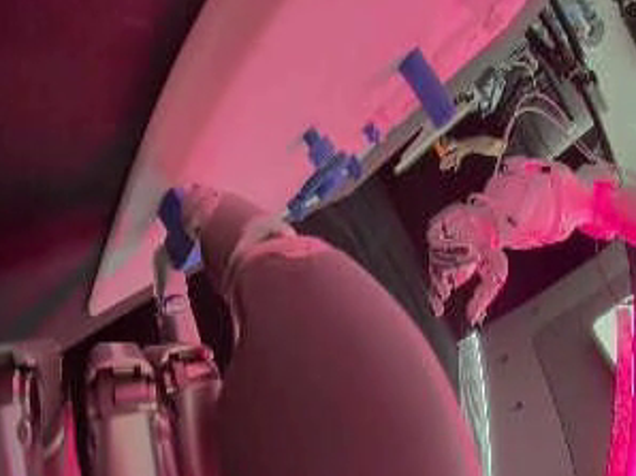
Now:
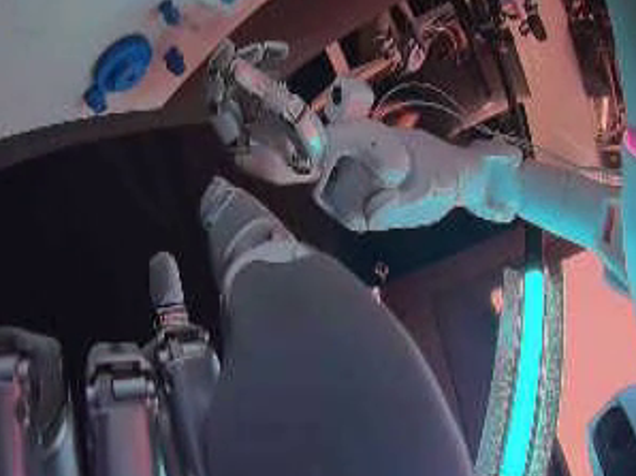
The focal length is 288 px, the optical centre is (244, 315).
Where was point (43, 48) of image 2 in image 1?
[294, 171]
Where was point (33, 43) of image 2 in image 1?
[292, 168]
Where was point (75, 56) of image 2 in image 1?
[303, 174]
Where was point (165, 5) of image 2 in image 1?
[369, 126]
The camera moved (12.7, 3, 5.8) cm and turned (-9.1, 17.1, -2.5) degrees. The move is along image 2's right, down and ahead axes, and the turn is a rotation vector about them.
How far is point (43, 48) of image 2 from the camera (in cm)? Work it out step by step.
Same point in image 1: (294, 171)
Lens distortion: too large to triangulate
Estimated depth ≈ 14.3 cm
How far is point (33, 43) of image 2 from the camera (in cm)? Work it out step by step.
Same point in image 1: (292, 168)
Lens distortion: too large to triangulate
Estimated depth ≈ 13.2 cm
